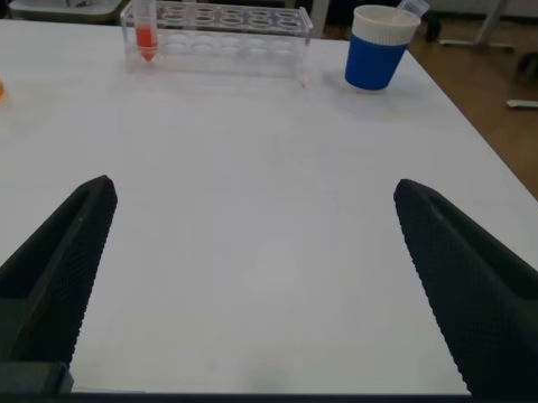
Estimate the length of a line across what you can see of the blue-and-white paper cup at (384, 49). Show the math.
Physical span ≈ 6.4 cm
Edges: (350, 44), (403, 52)
Apparent span = √((403 - 350)² + (52 - 44)²) = 54 px
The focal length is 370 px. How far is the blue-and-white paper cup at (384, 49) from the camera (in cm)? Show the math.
Depth = focal length × physical span / apparent span = 370 × 6.4 / 54 = 43.9 cm
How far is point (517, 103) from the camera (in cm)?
199.5
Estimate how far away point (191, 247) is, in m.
0.288
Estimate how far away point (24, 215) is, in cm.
30.3
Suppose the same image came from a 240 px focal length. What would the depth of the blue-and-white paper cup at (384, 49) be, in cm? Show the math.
Depth = focal length × physical span / apparent span = 240 × 6.4 / 54 = 28.4 cm
